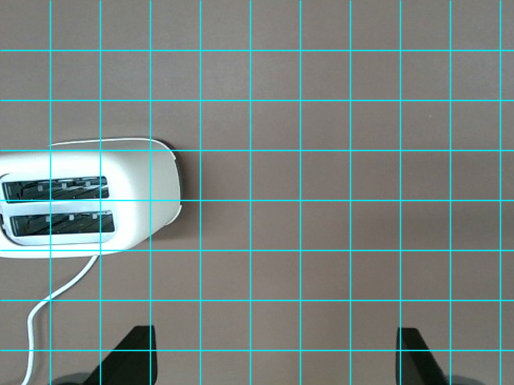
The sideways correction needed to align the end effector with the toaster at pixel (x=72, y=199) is 0.27 m left.
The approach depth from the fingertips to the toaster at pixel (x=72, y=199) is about 0.33 m.
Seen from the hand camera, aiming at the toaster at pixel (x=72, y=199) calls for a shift up.
